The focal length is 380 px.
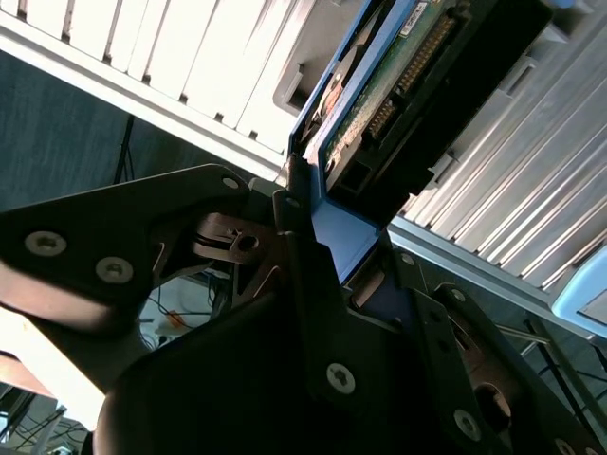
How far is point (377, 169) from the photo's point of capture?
0.12 meters

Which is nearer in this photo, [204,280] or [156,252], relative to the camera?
[156,252]

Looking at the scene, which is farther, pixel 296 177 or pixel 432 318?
pixel 296 177

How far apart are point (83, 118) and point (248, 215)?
1302 mm

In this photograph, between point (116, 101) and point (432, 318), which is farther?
point (116, 101)

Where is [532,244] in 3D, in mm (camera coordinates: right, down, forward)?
(293, 24, 475)

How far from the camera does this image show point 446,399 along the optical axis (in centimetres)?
7.2

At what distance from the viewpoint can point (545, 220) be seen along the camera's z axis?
1.498 feet

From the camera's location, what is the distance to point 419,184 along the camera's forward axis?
11.8 cm

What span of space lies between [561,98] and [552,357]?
1525 millimetres

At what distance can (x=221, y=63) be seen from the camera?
1.204 feet

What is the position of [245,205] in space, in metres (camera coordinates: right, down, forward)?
(-0.017, -0.006, 0.110)

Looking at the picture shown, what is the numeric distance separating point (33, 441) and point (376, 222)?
247.9 centimetres

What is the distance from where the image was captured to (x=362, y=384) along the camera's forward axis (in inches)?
2.70

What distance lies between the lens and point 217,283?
4.378 feet

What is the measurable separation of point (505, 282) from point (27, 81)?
1361 mm

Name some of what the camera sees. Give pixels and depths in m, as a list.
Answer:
- disk [399, 85]: 0.109 m

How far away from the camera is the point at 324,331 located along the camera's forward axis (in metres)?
0.07
